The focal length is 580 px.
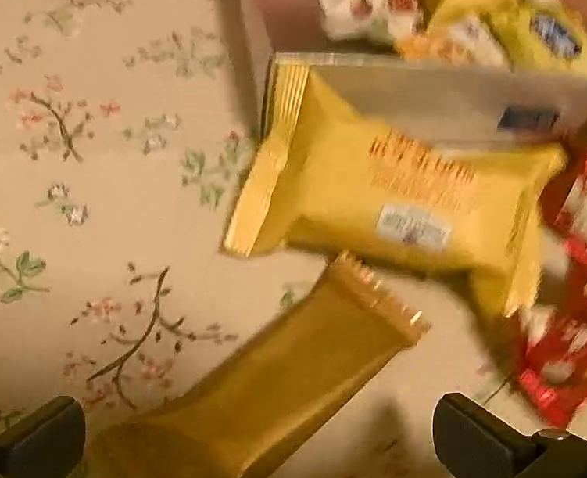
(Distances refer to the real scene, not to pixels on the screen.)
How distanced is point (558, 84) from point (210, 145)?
6.26 inches

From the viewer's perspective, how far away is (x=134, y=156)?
0.231 metres

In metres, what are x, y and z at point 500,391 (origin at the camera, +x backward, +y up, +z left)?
(-0.190, -0.052, -0.073)

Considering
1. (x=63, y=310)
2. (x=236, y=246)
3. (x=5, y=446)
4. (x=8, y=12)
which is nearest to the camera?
(x=5, y=446)

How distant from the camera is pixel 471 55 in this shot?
0.916 ft

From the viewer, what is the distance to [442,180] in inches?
7.33

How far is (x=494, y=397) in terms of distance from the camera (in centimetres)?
18.8

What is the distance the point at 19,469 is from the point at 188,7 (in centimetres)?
27.9

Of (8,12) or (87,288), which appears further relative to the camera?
(8,12)

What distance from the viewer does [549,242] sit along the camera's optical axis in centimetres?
24.1

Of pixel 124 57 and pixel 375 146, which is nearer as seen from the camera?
pixel 375 146

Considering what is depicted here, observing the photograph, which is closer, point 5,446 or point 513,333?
point 5,446

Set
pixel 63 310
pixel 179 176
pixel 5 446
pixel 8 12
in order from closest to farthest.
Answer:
pixel 5 446, pixel 63 310, pixel 179 176, pixel 8 12

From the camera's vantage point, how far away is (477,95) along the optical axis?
0.241m

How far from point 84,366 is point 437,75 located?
0.573 feet

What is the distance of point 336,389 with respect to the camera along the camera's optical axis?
6.80 inches

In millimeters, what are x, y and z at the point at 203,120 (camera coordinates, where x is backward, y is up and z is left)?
(-253, 52, 39)

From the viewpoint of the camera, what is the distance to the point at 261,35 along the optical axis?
230mm

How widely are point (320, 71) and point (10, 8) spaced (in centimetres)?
20.0

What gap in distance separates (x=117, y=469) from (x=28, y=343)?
0.053m

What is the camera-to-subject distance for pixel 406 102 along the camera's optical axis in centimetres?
23.9

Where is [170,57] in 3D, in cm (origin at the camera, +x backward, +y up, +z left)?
(-27.9, 9.1, 6.1)

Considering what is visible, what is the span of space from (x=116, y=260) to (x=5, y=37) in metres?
0.165
